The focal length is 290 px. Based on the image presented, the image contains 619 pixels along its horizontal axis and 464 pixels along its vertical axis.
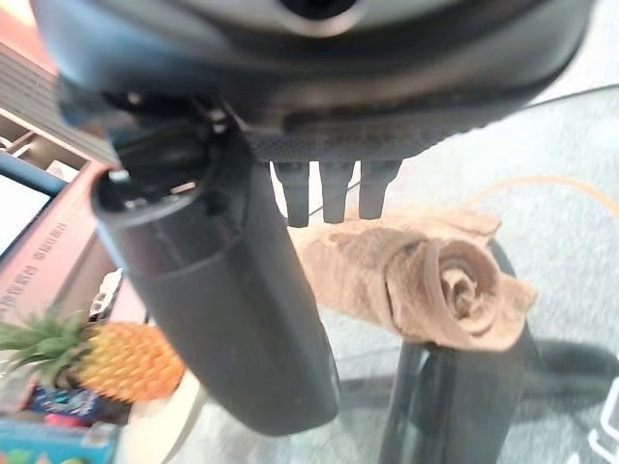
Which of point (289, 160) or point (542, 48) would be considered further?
point (289, 160)

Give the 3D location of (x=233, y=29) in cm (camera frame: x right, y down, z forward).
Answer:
(-1.1, -3.0, 4.2)

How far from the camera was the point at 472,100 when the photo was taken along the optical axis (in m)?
0.051

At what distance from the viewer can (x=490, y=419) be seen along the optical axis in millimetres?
148

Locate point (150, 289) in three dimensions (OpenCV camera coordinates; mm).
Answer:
(-32, 10, 59)

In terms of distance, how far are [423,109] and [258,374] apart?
6.9 centimetres

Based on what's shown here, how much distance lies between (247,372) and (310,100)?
6.3 cm

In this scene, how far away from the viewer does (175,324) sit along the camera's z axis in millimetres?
63

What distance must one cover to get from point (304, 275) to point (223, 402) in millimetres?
40

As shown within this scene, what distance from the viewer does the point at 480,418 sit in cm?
15.3

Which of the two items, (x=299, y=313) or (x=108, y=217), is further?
(x=299, y=313)

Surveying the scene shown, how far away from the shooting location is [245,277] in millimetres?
60

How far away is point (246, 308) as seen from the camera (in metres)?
0.063

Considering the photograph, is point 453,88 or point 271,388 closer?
point 453,88

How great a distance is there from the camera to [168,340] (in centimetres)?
6.7

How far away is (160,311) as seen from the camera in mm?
62

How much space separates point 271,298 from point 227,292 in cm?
1.0

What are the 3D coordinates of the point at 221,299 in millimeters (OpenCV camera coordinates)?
(-18, 12, 61)

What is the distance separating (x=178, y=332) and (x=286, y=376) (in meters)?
0.029

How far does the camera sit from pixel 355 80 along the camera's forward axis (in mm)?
48
